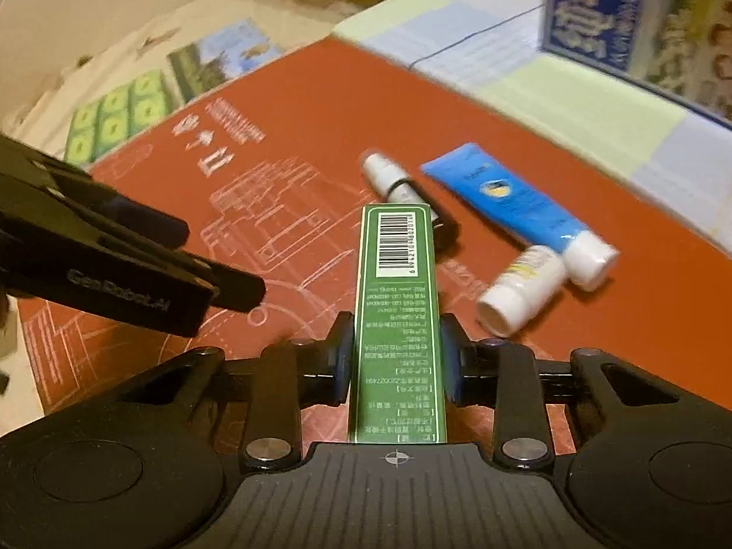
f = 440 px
- Is the small white bottle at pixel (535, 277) or the blue tube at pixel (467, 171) wider in reality?
Options: the small white bottle | the blue tube
- the blue tube
- To get to the green box at pixel (398, 400), must the small white bottle move right or left in the picture?
Options: right | left
- left
- Camera-relative depth: does the blue tube move closer or farther to get to the green box at pixel (398, 400)?
Options: farther | closer
- closer
- To get the green box at pixel (398, 400) over to the small white bottle, would it have to move closer to the camera or farther from the camera?
Options: closer | farther
- farther
